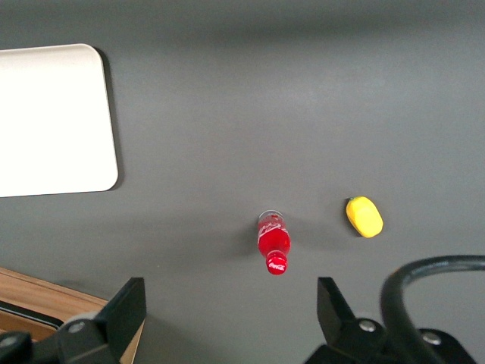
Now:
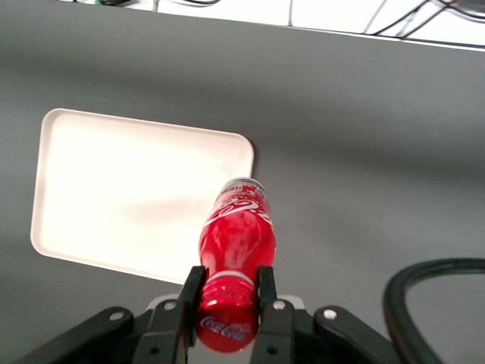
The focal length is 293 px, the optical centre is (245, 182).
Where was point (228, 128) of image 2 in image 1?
[71, 41]
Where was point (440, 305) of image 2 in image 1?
[292, 154]
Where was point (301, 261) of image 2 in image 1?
[167, 146]
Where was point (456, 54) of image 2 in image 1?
out of view
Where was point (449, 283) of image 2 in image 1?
[295, 134]
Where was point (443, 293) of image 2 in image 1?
[292, 144]
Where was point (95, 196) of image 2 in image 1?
out of view
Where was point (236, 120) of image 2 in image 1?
[76, 32]
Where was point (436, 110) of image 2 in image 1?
out of view
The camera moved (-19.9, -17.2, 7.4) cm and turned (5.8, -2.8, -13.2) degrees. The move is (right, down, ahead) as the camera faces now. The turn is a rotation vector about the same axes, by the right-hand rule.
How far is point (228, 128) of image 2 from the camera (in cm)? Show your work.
Same point in image 1: (71, 41)
Lens distortion: small
With the camera's turn undone = (71, 41) rotated by (-5.8, 2.8, 13.2) degrees = (128, 47)
Shift in x = 128 - 228 = -100 px
Pixels from centre = 128 - 245 = -117 px
Depth = (focal length * move right - pixels from centre * move ahead) / shift = (293 * (-19.9) - (-117) * 7.4) / (-100) = (-5830.7 - (-865.8)) / (-100) = -4964.9 / (-100) = 49.6 cm
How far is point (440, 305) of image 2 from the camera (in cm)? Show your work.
Same point in image 1: (292, 154)
Lens distortion: small
With the camera's turn undone = (292, 154) rotated by (-5.8, 2.8, 13.2) degrees = (308, 197)
Shift in x = 308 - 440 = -132 px
Pixels from centre = 308 - 245 = 63 px
Depth = (focal length * move right - pixels from centre * move ahead) / shift = (293 * (-19.9) - 63 * 7.4) / (-132) = (-5830.7 - 466.2) / (-132) = -6296.9 / (-132) = 47.7 cm
